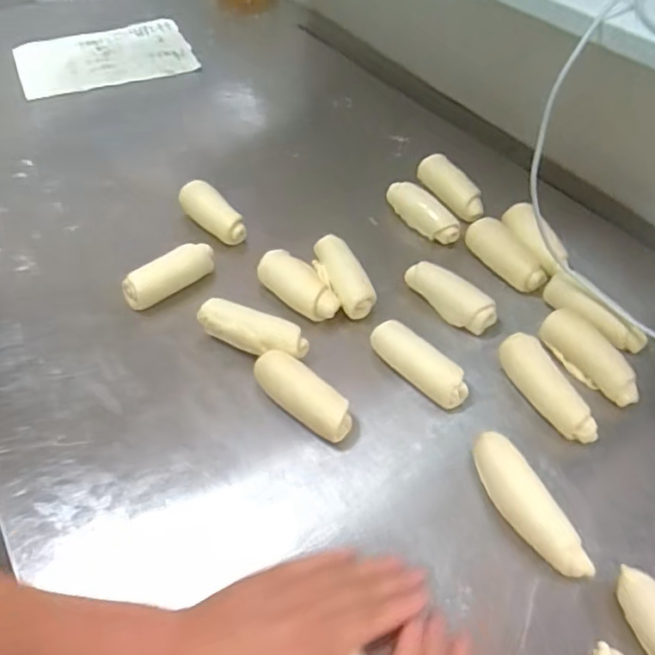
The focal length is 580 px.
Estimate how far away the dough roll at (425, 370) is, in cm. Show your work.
Edges: (374, 329), (466, 399)
Actual size ≈ 9.8 cm
Apparent size = √((466 − 374)² + (399 − 329)²) = 116 px
Distance from the camera = focal length × actual size ÷ apparent size = 580 × 9.8 ÷ 116 = 49.0 cm
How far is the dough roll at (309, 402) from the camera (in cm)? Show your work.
Edges: (257, 358), (349, 433)
Actual size ≈ 9.6 cm
Apparent size = √((349 − 257)² + (433 − 358)²) = 119 px
Distance from the camera = focal length × actual size ÷ apparent size = 580 × 9.6 ÷ 119 = 46.8 cm
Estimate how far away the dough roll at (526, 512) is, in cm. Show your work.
Edges: (477, 437), (578, 578)
Actual size ≈ 12.2 cm
Apparent size = √((578 − 477)² + (578 − 437)²) = 173 px
Distance from the camera = focal length × actual size ÷ apparent size = 580 × 12.2 ÷ 173 = 40.9 cm
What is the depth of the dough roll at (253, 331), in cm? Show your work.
Edges: (197, 313), (308, 350)
Actual size ≈ 10.5 cm
Apparent size = √((308 − 197)² + (350 − 313)²) = 117 px
Distance from the camera = focal length × actual size ÷ apparent size = 580 × 10.5 ÷ 117 = 52.1 cm
